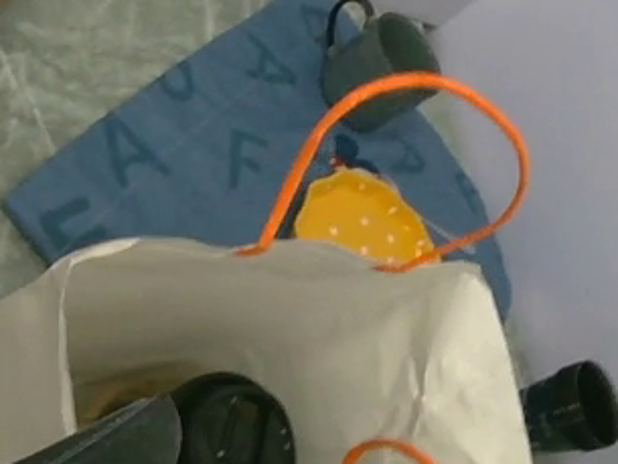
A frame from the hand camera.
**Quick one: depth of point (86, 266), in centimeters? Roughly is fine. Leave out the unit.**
27

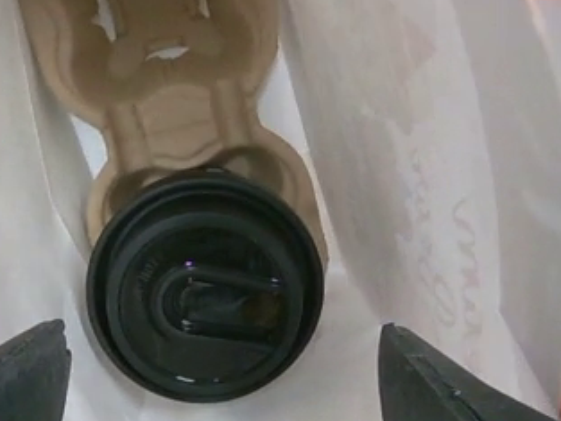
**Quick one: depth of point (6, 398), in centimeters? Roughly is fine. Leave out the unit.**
11

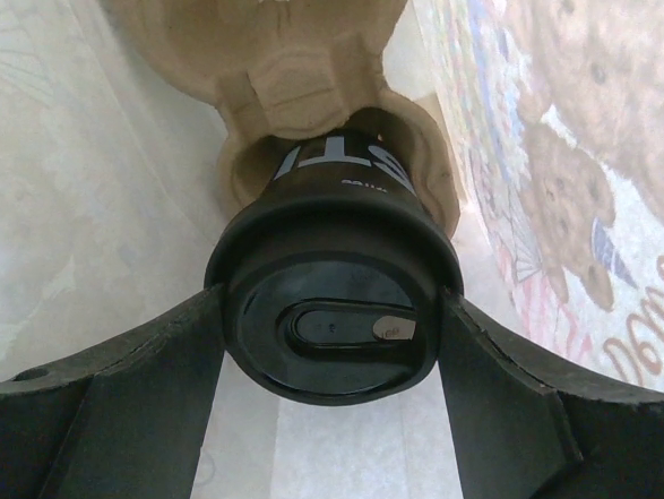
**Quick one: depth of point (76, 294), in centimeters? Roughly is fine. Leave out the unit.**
19

